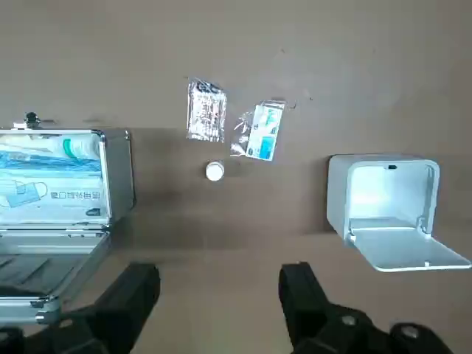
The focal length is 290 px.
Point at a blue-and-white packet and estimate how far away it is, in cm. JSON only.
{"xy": [262, 132], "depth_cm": 55.1}
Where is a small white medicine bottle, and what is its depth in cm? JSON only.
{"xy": [215, 171], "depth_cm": 50.7}
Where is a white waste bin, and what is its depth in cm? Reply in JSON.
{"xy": [383, 207], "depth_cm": 57.1}
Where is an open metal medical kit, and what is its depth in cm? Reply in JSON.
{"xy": [51, 184], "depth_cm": 45.6}
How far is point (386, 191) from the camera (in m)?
0.564
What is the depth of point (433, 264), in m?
0.375
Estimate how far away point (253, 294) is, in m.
0.630
